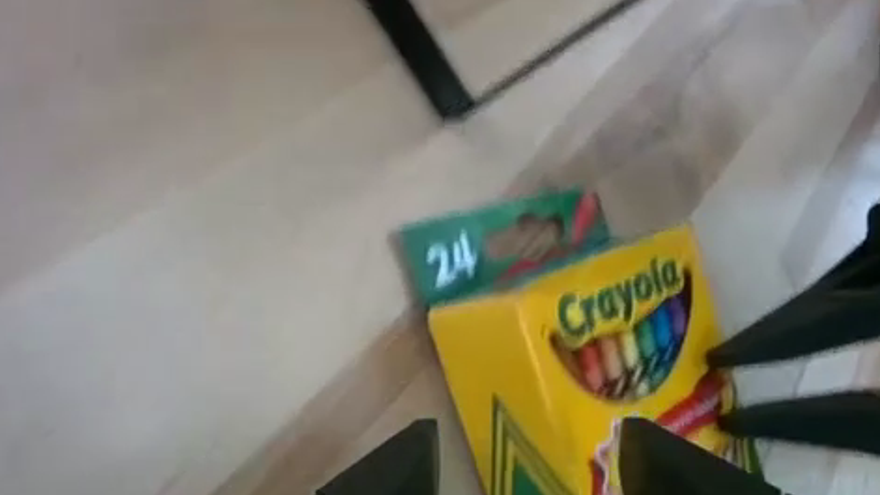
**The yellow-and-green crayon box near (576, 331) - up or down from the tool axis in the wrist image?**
Up

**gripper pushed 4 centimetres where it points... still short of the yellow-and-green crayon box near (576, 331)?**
No

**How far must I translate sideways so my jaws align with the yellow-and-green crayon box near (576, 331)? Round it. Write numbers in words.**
Right one centimetre

